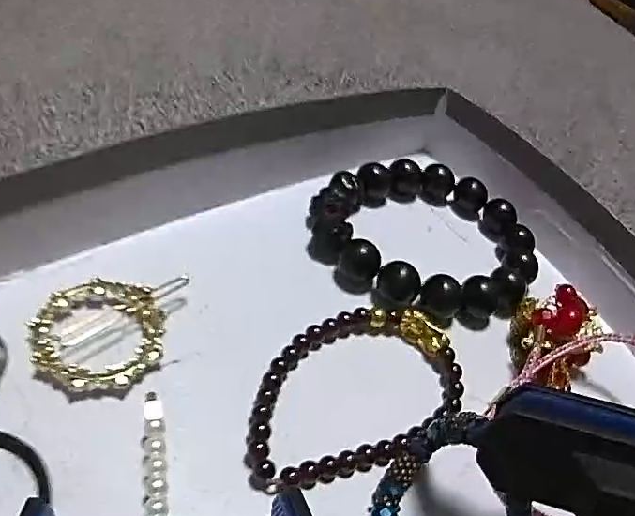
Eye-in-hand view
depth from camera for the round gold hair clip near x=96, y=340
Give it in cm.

Around 15.7 cm.

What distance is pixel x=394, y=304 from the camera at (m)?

Around 0.191 m.

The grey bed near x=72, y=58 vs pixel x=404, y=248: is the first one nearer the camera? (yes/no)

No.

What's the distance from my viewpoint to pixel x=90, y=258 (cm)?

Around 17.8 cm.

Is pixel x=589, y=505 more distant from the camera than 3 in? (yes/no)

Yes.

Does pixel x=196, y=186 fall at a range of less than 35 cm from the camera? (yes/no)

Yes.

